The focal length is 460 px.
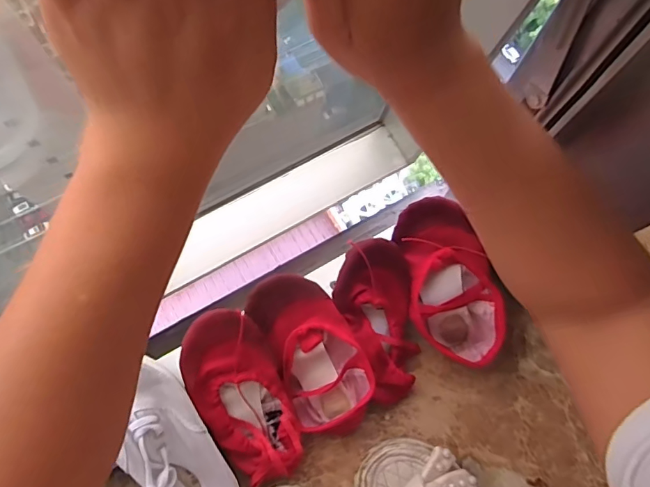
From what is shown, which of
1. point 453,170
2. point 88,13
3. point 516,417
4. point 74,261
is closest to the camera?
point 88,13

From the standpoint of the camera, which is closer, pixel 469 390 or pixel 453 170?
pixel 453 170

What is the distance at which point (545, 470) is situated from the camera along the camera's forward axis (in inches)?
17.63

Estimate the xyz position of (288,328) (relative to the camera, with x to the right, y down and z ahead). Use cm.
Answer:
(-3.4, 8.0, 42.6)

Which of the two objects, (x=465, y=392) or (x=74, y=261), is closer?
(x=74, y=261)

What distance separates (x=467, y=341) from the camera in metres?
0.478

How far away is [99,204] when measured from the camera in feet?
0.609

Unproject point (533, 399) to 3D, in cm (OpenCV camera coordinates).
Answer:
(21.3, 16.0, 46.7)

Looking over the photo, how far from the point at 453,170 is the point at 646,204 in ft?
0.459

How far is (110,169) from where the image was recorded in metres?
0.182

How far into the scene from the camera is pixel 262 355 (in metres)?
0.420

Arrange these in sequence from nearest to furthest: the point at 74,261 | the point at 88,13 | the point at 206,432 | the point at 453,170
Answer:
the point at 88,13 → the point at 74,261 → the point at 453,170 → the point at 206,432

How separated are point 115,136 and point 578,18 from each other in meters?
0.250

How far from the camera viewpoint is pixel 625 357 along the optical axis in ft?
0.825

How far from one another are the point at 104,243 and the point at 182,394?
0.823 feet

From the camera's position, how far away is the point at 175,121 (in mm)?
178

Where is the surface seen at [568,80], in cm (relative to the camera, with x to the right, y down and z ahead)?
(15.1, -10.2, 28.5)

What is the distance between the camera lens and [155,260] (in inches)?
7.93

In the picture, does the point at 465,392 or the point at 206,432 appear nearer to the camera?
the point at 206,432

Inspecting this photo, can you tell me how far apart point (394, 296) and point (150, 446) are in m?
0.255

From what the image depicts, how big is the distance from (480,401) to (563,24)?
14.07 inches

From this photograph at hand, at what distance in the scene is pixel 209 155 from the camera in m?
0.196
